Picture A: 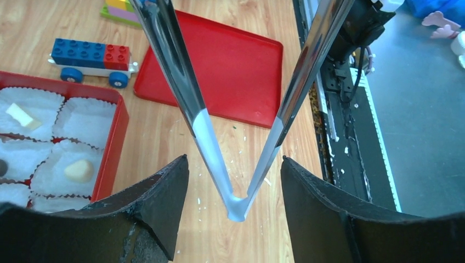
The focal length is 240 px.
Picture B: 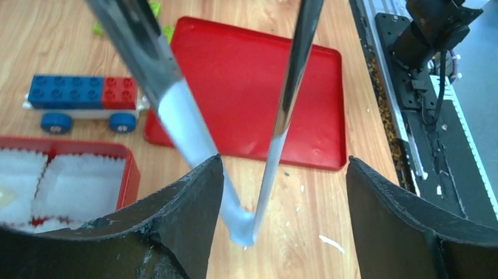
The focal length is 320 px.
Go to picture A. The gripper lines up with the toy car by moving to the left.
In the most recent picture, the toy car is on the left.
